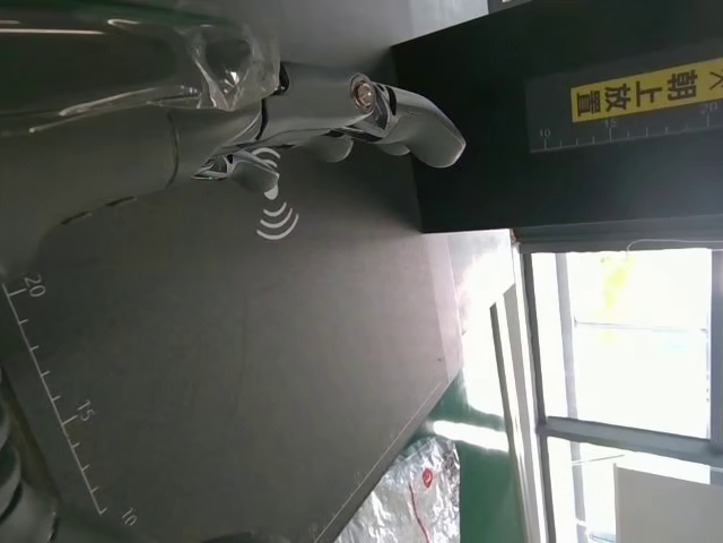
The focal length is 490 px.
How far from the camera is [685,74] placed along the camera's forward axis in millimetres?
283

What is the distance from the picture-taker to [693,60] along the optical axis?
279 millimetres

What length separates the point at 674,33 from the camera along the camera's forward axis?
27.9cm

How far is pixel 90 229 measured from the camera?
0.562ft
